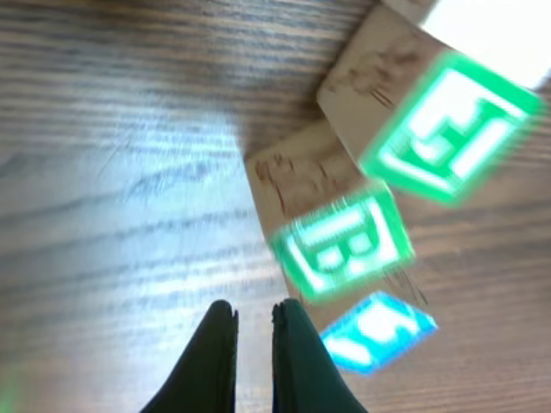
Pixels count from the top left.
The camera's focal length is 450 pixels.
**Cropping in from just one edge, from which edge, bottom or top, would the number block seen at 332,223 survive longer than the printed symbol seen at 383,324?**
bottom

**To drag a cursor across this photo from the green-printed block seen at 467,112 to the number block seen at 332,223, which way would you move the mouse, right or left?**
left

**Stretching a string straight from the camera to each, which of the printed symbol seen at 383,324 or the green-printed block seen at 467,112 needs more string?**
the printed symbol

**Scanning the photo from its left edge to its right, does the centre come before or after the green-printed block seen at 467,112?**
before

